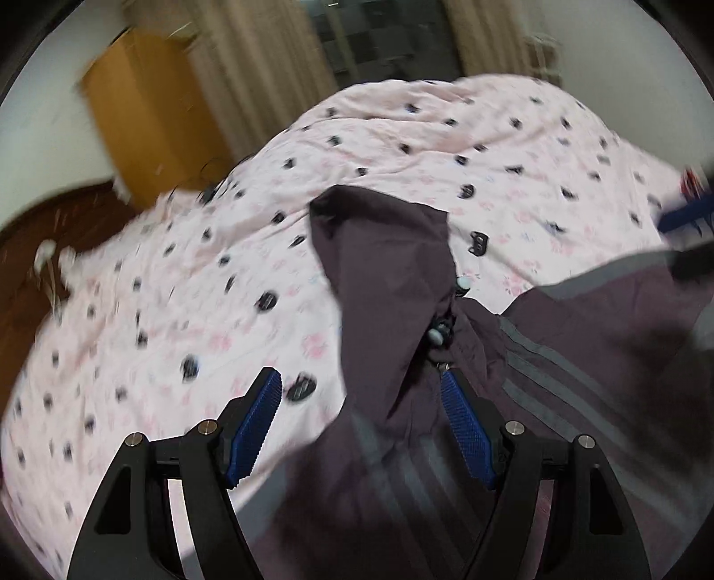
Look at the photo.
the surface at (163, 405) → the surface at (476, 128) length: 79.4 centimeters
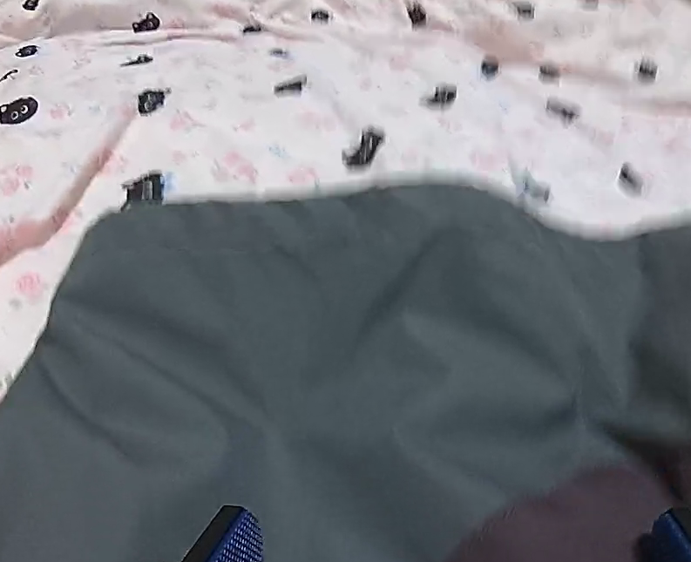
the surface at (186, 158) → the surface at (284, 497) length: 24.3 centimeters
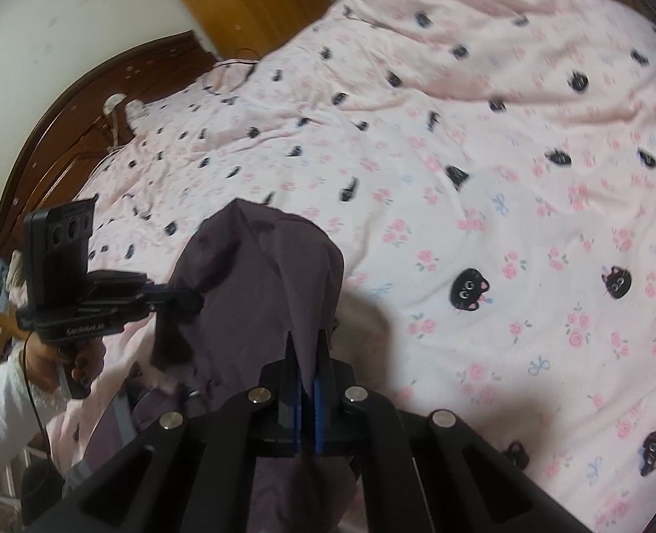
the surface at (91, 333) → the surface at (380, 142) length: 37.3 centimeters
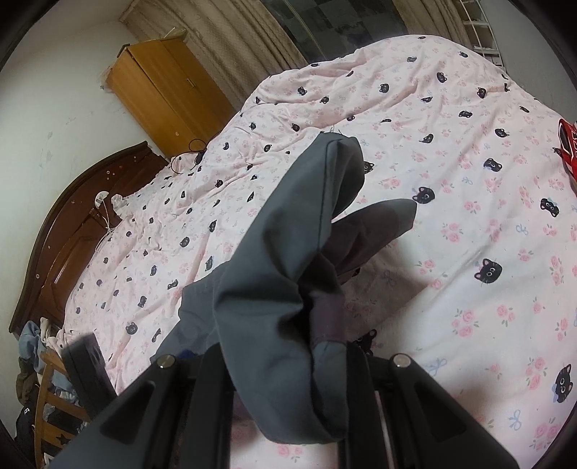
the surface at (149, 232) → the surface at (215, 380) length: 96.0 centimeters
